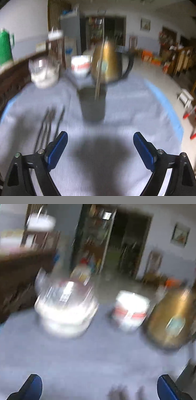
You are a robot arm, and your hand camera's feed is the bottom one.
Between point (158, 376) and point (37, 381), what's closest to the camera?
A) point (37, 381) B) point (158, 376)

A

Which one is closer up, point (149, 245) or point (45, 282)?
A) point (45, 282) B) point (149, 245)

A

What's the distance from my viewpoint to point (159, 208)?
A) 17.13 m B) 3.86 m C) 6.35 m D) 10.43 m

B

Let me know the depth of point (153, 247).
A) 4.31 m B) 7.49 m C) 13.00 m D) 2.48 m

A

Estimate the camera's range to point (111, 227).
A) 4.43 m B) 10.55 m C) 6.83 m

A

